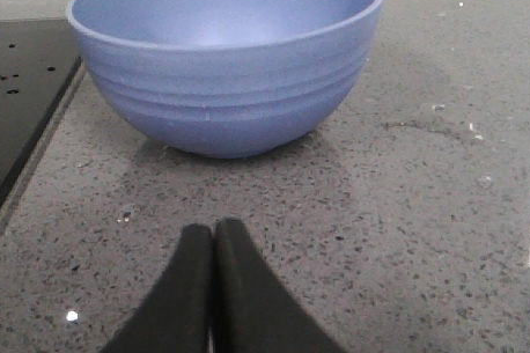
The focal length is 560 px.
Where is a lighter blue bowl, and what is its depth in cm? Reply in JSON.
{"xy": [225, 57], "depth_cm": 21.0}
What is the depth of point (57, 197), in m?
0.259
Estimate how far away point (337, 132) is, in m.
0.295
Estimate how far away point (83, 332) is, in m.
0.190
